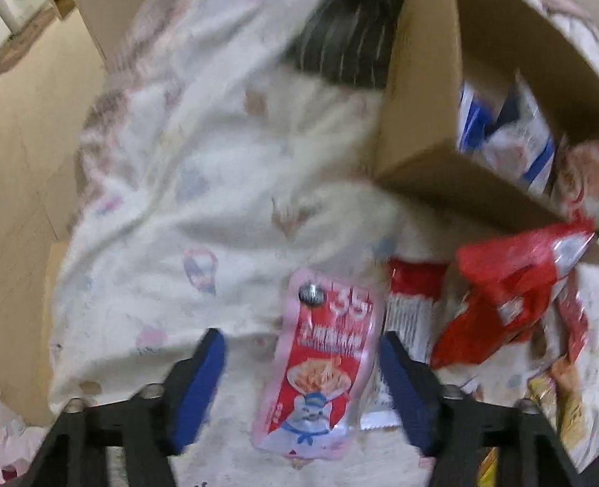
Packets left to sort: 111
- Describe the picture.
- A gripper reaches toward a pink and red snack packet on a patterned white sheet, with other packets and an open cardboard box nearby.
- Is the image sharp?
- No, somewhat blurry
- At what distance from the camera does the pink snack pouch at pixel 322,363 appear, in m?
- I'd say 0.150 m.
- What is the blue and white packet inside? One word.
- Box
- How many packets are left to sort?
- 111 packets
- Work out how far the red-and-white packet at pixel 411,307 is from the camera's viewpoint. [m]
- I'd estimate 0.159 m.
